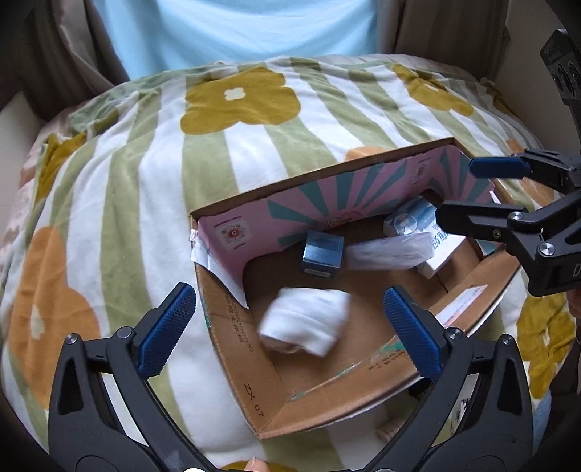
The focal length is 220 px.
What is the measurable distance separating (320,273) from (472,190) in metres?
0.221

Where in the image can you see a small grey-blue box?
(321,252)

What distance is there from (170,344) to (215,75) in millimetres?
589

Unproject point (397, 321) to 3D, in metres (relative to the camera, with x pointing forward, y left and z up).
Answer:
(0.088, -0.049, -0.046)

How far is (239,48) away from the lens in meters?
0.670

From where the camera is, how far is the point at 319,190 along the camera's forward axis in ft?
0.658

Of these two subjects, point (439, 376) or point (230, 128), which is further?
point (230, 128)

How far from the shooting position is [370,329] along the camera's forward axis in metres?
0.199

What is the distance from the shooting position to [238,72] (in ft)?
1.511

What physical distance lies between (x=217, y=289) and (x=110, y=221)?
0.668ft

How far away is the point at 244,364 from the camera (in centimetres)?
12.6

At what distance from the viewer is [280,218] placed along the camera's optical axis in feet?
0.680

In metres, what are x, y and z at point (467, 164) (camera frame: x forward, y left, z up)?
(0.210, -0.220, 0.073)

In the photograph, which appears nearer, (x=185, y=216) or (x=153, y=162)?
(x=185, y=216)

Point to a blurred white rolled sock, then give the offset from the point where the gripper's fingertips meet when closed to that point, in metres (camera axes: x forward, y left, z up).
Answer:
(305,327), offset (0.041, -0.012, -0.052)

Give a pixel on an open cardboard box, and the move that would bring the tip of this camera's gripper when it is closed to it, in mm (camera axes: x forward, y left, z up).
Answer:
(247, 367), offset (-2, 30, -64)

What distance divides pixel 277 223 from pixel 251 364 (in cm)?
12.7

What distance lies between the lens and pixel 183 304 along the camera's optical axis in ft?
0.312

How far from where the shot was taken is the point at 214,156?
0.301 m

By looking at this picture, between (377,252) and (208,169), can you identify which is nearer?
(377,252)
